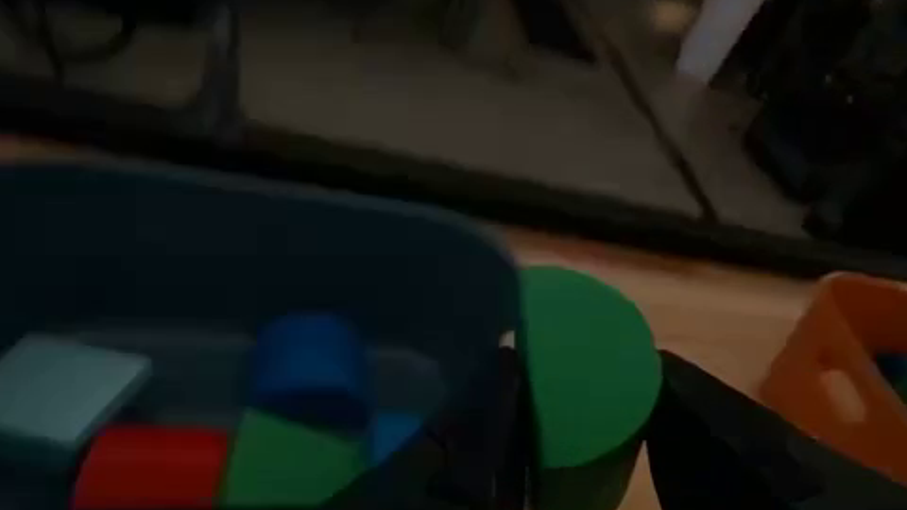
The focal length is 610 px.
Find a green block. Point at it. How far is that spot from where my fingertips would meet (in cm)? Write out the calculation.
Where the fingertips would meet: at (590, 375), depth ≈ 11.0 cm
Green block: at (579, 391), depth ≈ 8.8 cm
Ahead = object depth − fingertip depth = 8.8 − 11.0 = -2.2 cm
Right of the fingertips ≈ -0.4 cm
Down from the fingertips ≈ -0.1 cm
Straight-line distance = √(ahead² + right² + down²) = √((-2.2)² + (-0.4)² + (-0.1)²) = 2.2 cm
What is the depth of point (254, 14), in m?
2.16
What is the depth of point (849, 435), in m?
0.23
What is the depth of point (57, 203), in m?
0.17
